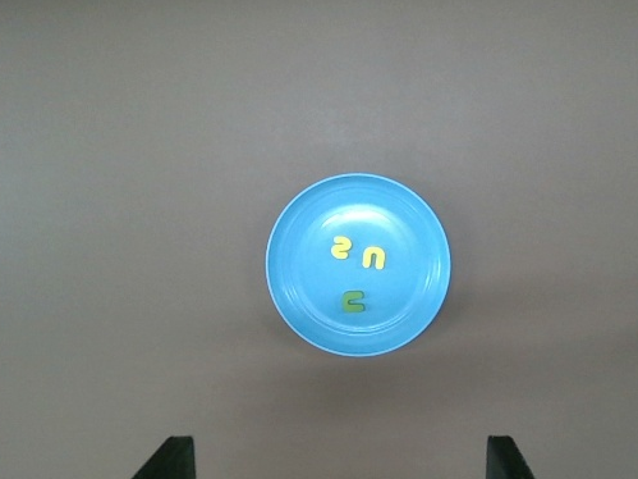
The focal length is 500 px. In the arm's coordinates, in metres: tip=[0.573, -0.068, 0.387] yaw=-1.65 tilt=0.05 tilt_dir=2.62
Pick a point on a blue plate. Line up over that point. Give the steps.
Blue plate: pixel (359, 263)
Spot straight below the gripper: (372, 268)
Offset right in the image ~ -0.014 m
Offset up in the image ~ 0.006 m
Image right, in the arm's axes = (cos(yaw), sin(yaw)) = (cos(-1.65), sin(-1.65)) = (-0.079, -0.997)
Image up, in the arm's axes = (-sin(yaw), cos(yaw)) = (0.997, -0.079)
Move = offset right * image right + offset up * image up = -0.014 * (-0.079, -0.997) + 0.006 * (0.997, -0.079) = (0.007, 0.013) m
New position = tip + move = (0.573, -0.068) + (0.007, 0.013) = (0.580, -0.055) m
Length of the move = sqrt(0.007**2 + 0.013**2) = 0.015 m
Lined up already (within 0.02 m)? 0.015 < 0.02, so yes
